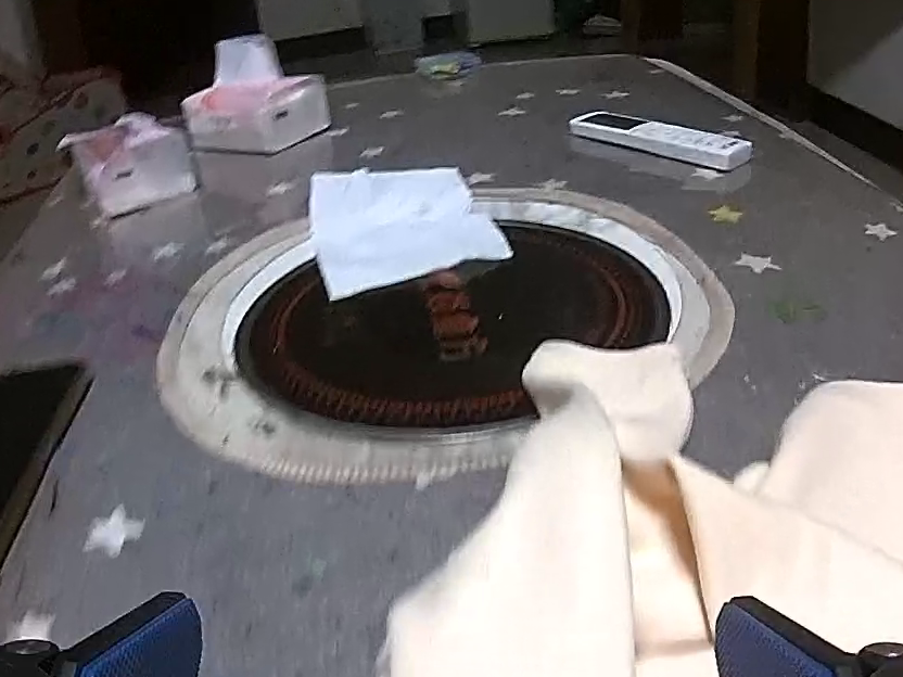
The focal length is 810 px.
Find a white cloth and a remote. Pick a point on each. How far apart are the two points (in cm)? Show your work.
White cloth: at (403, 229), depth ≈ 52.4 cm
Remote: at (661, 141), depth ≈ 60.9 cm
Difference in the image plane ≈ 22.0 cm
Depth difference = 60.9 − 52.4 = 8.5 cm
Total distance = √(difference in the image plane² + depth difference²) = √(22.0² + 8.5²) = 23.6 cm
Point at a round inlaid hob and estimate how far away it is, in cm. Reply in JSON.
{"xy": [456, 337], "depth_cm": 42.0}
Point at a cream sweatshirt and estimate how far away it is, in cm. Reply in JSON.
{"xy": [802, 544], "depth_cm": 22.6}
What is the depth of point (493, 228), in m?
0.516
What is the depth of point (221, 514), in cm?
31.8
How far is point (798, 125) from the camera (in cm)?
281.3
